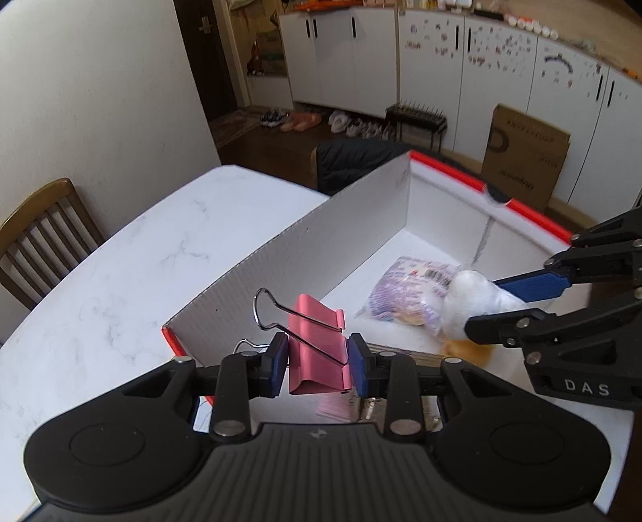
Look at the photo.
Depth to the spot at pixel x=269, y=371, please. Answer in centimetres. 10.4 centimetres
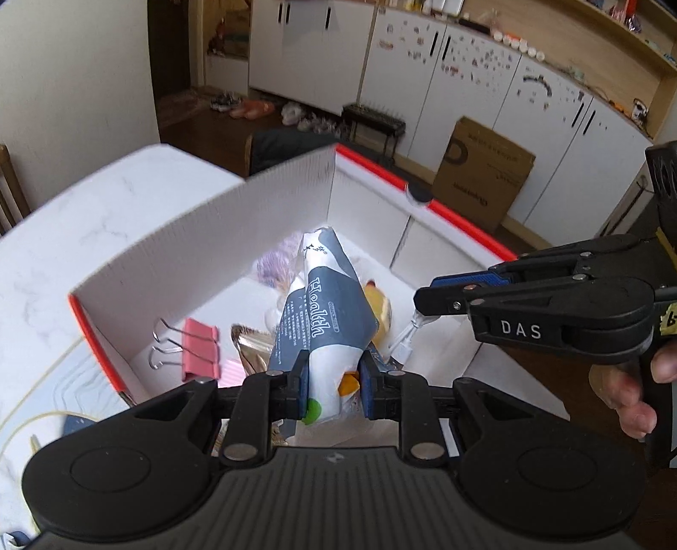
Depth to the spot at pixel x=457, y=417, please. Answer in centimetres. 8.5 centimetres
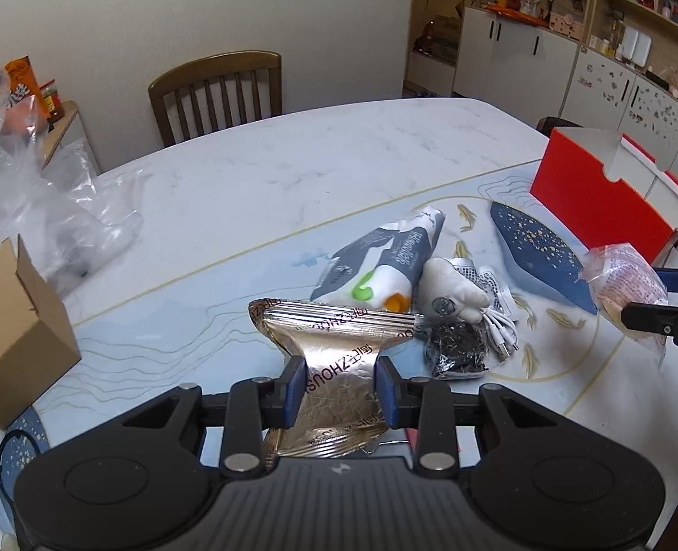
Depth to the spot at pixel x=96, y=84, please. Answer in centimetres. 71.5 centimetres
